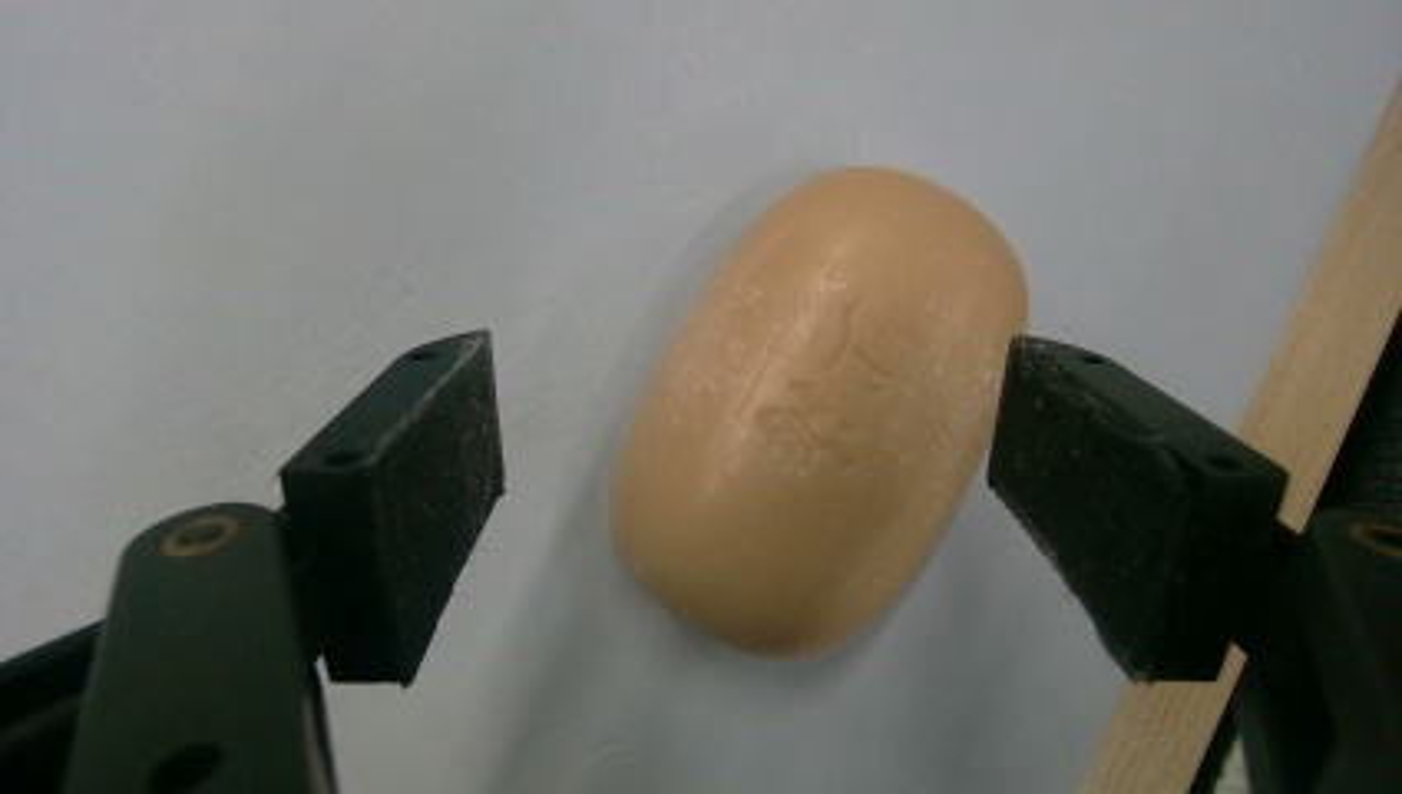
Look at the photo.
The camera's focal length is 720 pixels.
[request] Tell me the width of the soap bar in the real world. Reply in plain English.
[reply] The physical width of the soap bar comes out to 6.0 cm.
[request] Before I go further, how long is the soap bar? Reply in plain English.
[reply] The estimated length of the soap bar is 9.2 cm.
